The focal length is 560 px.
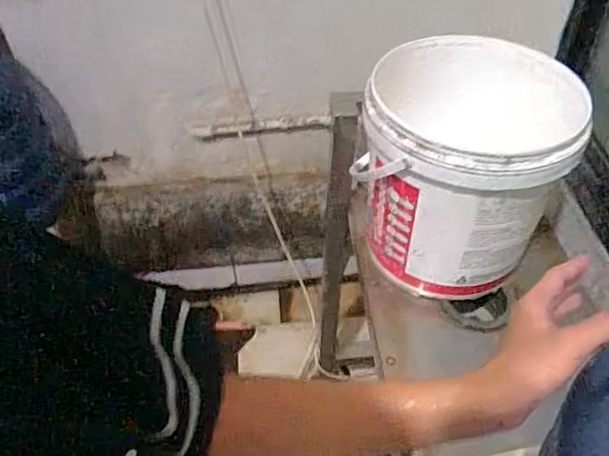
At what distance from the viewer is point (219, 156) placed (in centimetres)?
151.8

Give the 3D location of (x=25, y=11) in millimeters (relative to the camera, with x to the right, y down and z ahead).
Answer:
(-613, -480, 1267)

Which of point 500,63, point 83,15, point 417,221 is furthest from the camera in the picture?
point 83,15

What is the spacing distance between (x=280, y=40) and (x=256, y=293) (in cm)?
86.6

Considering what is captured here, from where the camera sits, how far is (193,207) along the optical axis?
1.628 m

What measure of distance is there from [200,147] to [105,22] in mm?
367

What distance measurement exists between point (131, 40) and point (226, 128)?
0.297m

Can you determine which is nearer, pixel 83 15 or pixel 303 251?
pixel 83 15

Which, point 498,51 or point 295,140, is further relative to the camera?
point 295,140

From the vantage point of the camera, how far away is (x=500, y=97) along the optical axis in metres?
0.969

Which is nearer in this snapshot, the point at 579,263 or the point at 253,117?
the point at 579,263

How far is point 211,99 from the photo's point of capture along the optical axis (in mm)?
1410

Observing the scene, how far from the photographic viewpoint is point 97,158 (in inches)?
58.76

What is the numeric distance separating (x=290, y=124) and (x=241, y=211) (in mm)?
329

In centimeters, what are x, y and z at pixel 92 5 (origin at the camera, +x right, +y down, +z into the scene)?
(-47.7, -50.2, 128.4)

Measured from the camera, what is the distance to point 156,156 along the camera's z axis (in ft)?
4.948

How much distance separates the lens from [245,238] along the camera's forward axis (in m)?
1.736

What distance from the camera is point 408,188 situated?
0.799 meters

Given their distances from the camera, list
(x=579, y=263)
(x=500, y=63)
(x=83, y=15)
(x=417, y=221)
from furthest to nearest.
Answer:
(x=83, y=15) → (x=500, y=63) → (x=417, y=221) → (x=579, y=263)

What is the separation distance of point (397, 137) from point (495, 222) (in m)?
0.188

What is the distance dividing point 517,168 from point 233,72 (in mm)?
882

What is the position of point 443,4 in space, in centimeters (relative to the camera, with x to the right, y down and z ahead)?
(36.2, -58.1, 142.8)

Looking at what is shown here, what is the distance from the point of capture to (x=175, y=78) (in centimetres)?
137.7
